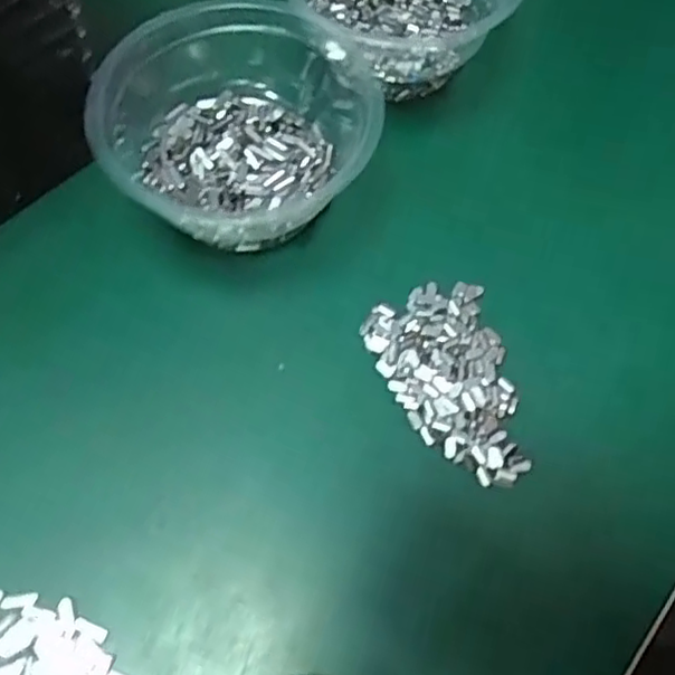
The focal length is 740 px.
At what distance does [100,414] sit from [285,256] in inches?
4.16

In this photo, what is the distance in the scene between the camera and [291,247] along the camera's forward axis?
318 mm

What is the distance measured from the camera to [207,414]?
12.68 inches

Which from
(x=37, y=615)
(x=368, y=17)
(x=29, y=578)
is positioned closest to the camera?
(x=37, y=615)

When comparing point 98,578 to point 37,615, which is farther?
point 98,578

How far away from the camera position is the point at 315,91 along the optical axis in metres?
0.322

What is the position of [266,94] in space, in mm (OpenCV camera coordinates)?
(-31, -108, 324)

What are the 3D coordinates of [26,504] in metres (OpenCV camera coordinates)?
(-0.132, 0.071, 0.312)

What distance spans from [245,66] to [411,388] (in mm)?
156

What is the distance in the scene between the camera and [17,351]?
1.043 feet

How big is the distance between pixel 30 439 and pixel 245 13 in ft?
0.664

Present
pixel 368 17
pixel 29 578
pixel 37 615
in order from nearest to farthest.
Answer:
1. pixel 37 615
2. pixel 29 578
3. pixel 368 17

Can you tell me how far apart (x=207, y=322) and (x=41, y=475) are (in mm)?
96

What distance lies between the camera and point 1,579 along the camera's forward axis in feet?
0.990

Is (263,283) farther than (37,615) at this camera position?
Yes

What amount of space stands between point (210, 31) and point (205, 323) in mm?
123

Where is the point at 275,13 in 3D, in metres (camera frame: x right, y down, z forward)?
(-0.026, -0.136, 0.307)

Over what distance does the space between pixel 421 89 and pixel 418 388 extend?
0.153 m

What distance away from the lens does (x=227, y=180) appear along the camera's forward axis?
0.321 metres

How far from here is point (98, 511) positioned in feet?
1.034

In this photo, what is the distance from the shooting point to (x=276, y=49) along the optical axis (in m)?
0.313

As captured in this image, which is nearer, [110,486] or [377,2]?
[110,486]

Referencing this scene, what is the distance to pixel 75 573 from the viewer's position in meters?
0.307
